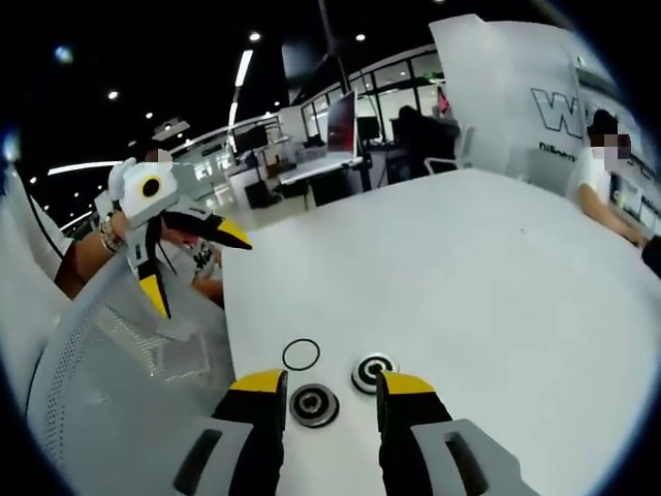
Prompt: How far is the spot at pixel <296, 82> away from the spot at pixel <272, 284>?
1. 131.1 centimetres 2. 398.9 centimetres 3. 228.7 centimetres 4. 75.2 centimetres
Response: 4.

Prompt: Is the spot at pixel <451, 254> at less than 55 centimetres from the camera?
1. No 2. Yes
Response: 2.

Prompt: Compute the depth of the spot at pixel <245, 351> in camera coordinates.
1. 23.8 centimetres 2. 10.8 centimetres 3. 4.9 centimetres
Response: 1.

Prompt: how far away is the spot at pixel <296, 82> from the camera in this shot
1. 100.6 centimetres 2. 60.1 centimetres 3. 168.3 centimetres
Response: 2.

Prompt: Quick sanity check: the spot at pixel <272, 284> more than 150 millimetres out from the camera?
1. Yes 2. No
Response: 1.

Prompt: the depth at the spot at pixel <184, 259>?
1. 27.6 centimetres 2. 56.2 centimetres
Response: 2.

